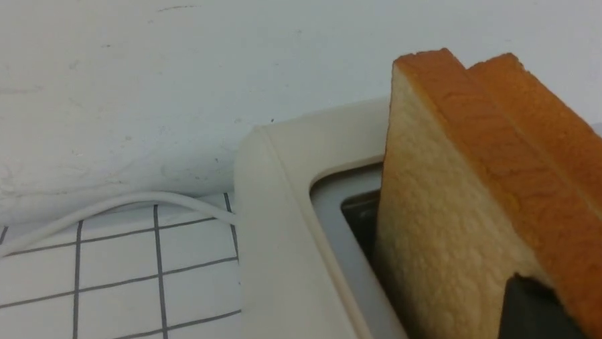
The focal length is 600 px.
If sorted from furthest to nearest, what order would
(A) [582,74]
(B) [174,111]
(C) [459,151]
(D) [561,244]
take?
1. (A) [582,74]
2. (B) [174,111]
3. (C) [459,151]
4. (D) [561,244]

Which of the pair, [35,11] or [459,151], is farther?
[35,11]

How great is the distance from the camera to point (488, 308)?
0.417 ft

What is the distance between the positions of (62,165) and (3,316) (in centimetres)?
9.7

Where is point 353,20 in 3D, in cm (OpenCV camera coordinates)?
(3.3, -9.2, 37.3)

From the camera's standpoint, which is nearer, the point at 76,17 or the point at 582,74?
the point at 76,17

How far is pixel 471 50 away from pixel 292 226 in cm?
26.3

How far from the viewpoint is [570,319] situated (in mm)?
93

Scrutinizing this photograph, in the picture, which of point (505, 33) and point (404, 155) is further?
point (505, 33)

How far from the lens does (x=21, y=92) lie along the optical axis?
360 mm

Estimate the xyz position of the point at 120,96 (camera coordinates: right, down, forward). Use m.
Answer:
(-0.109, -0.044, 0.375)

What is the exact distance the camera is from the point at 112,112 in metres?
0.382

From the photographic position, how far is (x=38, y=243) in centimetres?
40.3

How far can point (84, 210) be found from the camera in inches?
16.45

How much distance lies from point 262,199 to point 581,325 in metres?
0.134

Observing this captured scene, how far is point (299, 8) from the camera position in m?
0.361

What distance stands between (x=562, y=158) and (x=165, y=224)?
321 mm

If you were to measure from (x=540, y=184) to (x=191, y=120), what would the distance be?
31.1cm

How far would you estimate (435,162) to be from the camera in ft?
0.467

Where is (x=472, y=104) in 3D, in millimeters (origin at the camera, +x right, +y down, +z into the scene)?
(39, -15, 136)

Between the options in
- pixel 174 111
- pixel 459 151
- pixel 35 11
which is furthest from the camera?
pixel 174 111

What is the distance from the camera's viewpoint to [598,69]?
44.4cm

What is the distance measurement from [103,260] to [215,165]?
95 millimetres
